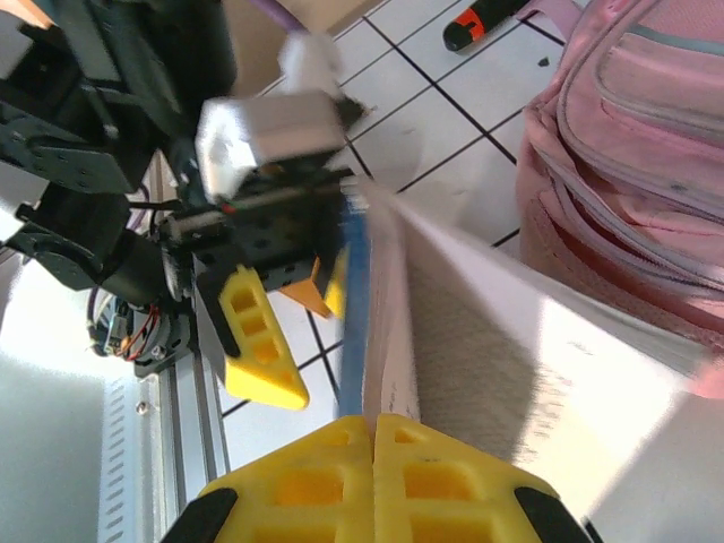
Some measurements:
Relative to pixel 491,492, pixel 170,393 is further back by 0.330 m.
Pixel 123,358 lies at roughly 0.420 m from the camera.
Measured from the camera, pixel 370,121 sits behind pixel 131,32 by 0.270 m.
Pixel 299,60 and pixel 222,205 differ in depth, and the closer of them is pixel 299,60.
